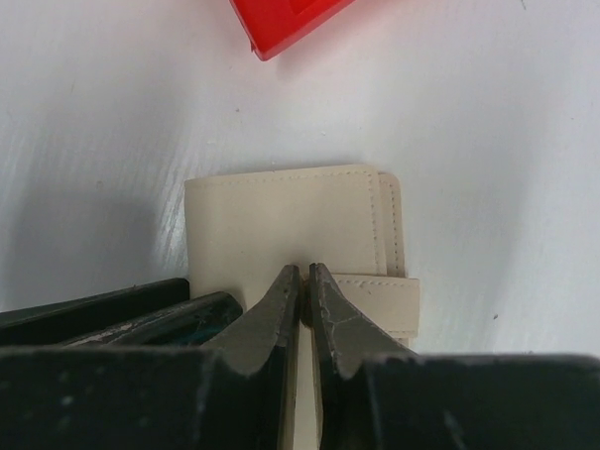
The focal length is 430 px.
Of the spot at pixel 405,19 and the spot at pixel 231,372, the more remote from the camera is the spot at pixel 405,19.
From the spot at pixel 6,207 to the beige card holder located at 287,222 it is 10.5 centimetres.
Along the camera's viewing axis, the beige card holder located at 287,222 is 15.3 centimetres out.
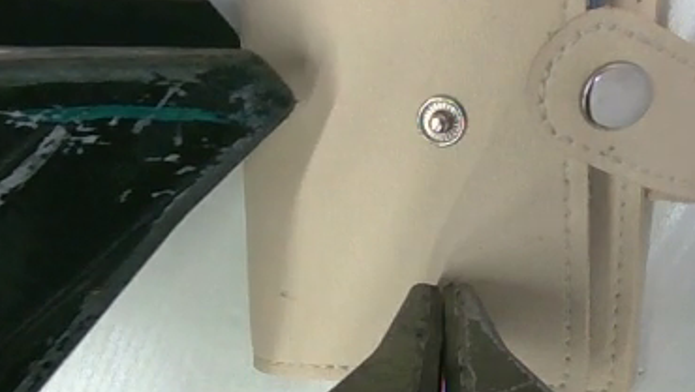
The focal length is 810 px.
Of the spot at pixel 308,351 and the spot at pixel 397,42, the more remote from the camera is the spot at pixel 308,351.
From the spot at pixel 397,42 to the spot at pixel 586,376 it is 6.9 centimetres.
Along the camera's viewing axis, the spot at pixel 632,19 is 12.8 centimetres out.
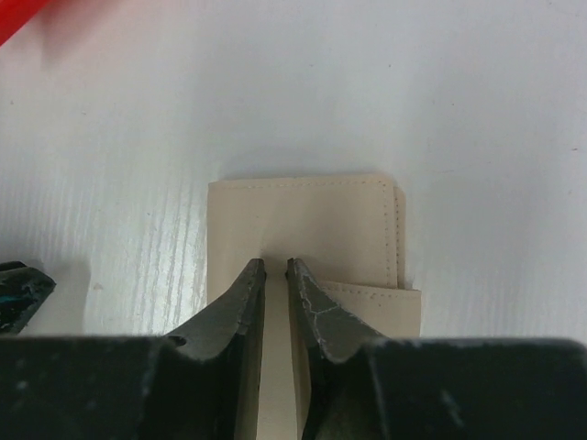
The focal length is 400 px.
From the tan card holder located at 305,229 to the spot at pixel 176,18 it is 10.7 centimetres.
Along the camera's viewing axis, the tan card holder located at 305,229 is 15.2 centimetres out.
